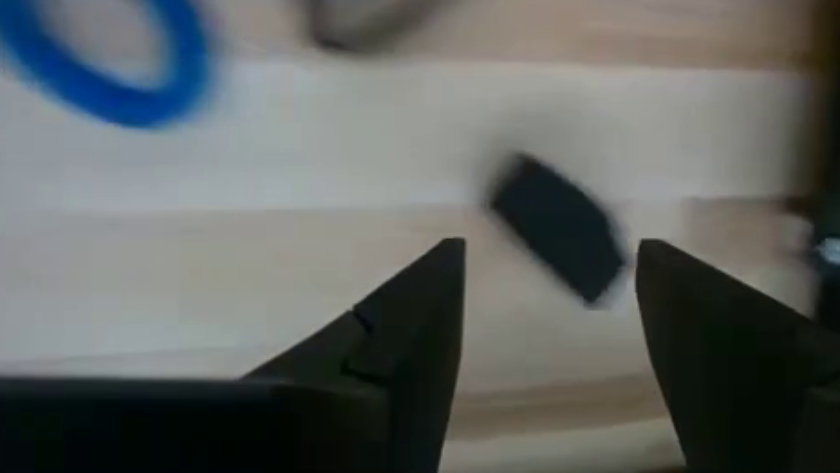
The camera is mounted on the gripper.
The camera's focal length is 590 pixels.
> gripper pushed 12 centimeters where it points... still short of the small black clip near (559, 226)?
no
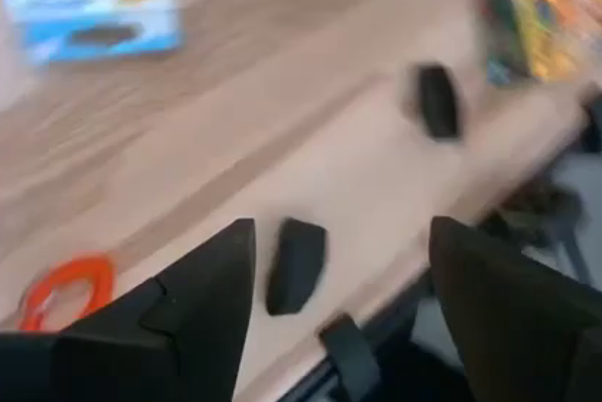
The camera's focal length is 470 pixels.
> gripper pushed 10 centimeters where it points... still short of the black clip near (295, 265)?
yes
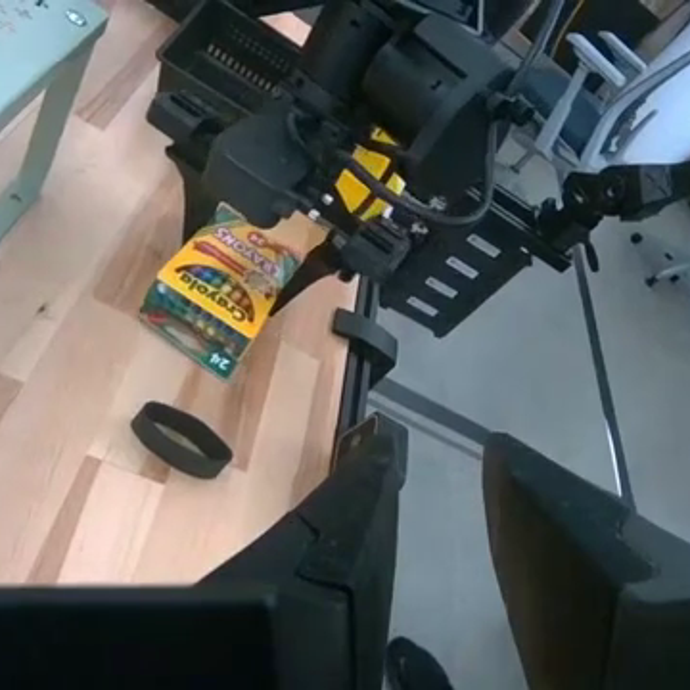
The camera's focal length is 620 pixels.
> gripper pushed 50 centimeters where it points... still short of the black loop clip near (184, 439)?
no
